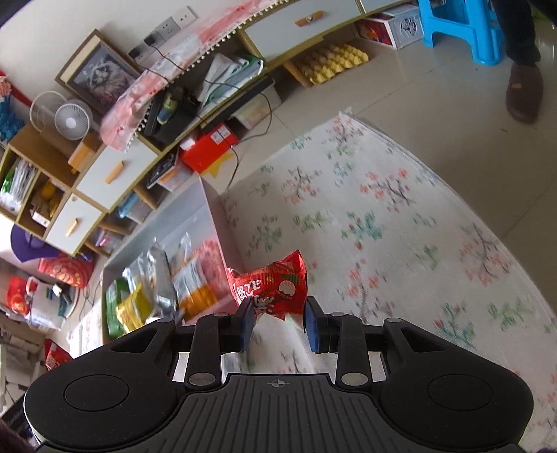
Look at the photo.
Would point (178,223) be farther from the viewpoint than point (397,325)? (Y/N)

Y

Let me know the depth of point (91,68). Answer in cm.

about 66.6 cm

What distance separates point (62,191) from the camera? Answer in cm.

about 89.3 cm

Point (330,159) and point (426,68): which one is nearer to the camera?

point (330,159)

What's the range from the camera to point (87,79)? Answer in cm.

about 69.2 cm

